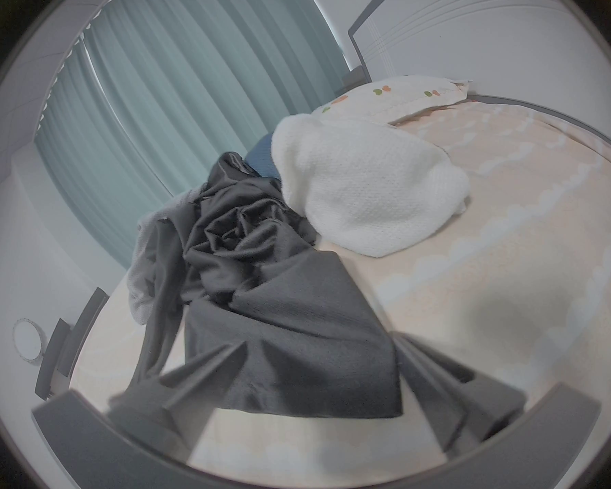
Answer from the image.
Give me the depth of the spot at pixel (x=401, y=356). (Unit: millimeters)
Maybe 69 mm.
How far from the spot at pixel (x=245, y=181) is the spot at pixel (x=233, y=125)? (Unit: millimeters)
It's about 1269 mm.
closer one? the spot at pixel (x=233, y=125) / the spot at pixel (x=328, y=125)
The spot at pixel (x=328, y=125) sits closer.
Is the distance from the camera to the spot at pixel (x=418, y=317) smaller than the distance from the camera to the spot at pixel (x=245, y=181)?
yep
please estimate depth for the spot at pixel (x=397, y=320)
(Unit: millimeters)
I'd estimate 83 mm.
